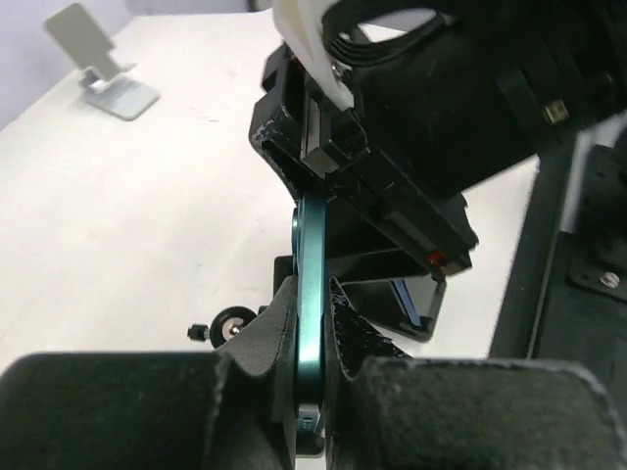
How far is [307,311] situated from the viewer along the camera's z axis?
0.348 ft

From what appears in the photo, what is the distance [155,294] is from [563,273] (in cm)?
42.4

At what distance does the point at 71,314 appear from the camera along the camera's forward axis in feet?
1.305

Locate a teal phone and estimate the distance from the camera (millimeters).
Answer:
(312, 284), 111 millimeters

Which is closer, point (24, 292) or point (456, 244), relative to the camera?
point (456, 244)

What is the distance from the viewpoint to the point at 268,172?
480mm

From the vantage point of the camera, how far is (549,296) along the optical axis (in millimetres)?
380

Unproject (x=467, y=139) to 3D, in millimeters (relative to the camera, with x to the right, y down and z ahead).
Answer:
(49, -33, 124)

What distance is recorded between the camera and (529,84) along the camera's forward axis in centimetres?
11.1

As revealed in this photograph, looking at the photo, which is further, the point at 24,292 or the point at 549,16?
the point at 24,292

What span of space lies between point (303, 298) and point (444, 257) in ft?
0.266

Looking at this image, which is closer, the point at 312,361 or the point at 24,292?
the point at 312,361

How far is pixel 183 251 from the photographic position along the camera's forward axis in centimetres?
43.0

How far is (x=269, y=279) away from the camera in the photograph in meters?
0.407

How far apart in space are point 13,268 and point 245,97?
36.1 cm

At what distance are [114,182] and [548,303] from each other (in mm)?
517

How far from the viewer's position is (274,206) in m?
0.454

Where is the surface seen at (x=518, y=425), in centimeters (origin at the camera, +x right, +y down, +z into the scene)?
(1.6, 1.5, 3.0)
